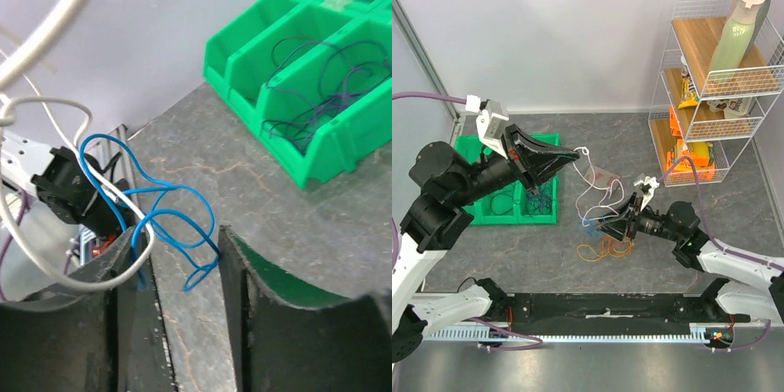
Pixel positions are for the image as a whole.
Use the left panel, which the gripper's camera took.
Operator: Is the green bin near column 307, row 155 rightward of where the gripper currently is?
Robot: yes
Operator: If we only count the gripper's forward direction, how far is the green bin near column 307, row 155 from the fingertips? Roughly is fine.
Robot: About 6 in.
